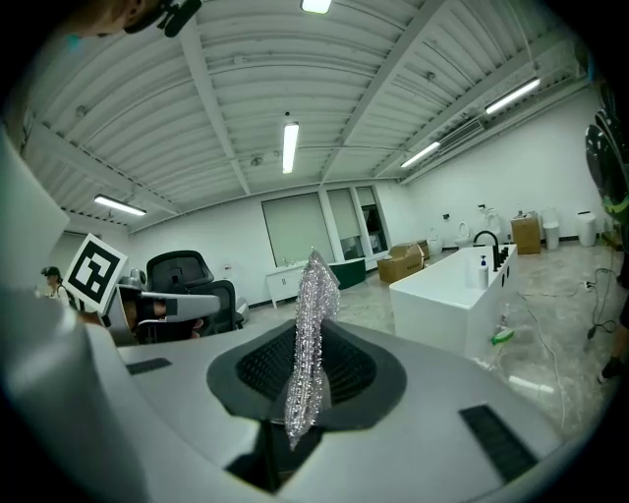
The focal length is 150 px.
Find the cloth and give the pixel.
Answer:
[310, 324]

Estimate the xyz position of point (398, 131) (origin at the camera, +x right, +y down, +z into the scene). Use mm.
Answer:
(1718, -2335, 2258)

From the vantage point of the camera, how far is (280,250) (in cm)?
367.1

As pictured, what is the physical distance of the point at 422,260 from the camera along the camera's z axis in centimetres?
266.2

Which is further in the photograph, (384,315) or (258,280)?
(258,280)

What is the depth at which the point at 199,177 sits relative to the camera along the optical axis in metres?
2.301

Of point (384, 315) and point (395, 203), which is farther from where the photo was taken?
point (395, 203)

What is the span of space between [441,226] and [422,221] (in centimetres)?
71.4

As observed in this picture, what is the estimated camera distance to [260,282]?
340.5cm

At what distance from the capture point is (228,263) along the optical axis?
3273 mm

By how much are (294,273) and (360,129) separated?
307.1 cm

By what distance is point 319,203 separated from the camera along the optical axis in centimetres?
402.4

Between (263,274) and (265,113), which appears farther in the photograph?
(263,274)

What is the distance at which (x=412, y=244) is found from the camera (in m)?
2.690

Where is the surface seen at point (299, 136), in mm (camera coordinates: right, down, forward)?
(-214, -1854, 2111)

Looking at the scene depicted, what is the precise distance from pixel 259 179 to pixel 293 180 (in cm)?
85.0

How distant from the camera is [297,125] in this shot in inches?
59.34

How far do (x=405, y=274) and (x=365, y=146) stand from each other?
261.5 centimetres
